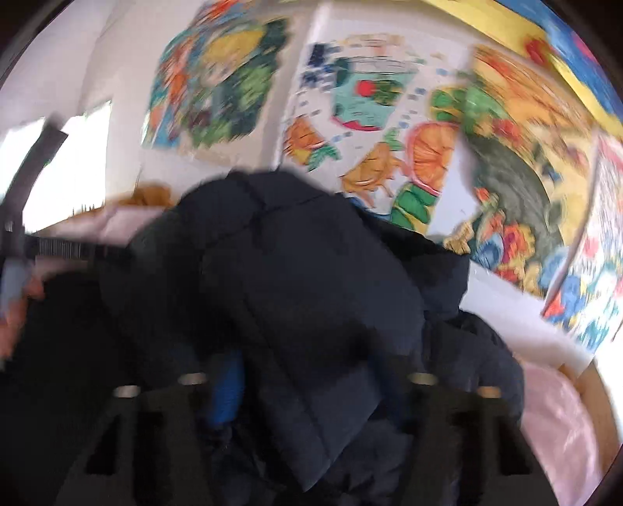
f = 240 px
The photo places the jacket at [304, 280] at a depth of 121 millimeters.
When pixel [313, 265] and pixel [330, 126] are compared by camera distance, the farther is pixel [330, 126].
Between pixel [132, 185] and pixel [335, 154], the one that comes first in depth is pixel [335, 154].
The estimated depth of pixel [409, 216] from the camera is 325 millimeters.
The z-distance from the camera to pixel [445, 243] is 322 millimeters.
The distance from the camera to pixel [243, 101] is 358 millimeters.
